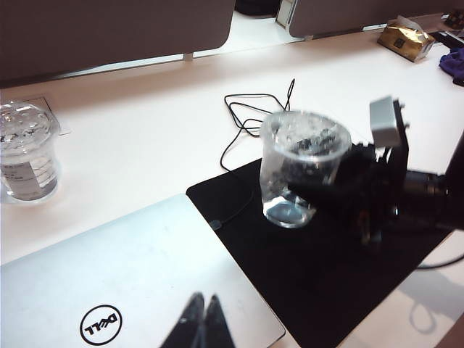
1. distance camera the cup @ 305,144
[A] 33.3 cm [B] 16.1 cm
A
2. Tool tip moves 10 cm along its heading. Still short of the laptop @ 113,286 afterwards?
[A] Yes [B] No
A
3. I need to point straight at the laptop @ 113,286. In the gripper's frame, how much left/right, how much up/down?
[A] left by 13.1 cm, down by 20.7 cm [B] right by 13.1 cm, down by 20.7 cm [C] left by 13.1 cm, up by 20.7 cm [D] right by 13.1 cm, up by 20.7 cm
A
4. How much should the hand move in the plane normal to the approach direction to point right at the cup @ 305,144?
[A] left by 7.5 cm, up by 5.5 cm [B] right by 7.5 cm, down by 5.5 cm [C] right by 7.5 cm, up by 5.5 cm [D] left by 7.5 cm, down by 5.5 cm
B
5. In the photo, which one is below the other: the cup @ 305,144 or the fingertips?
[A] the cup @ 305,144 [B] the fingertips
B
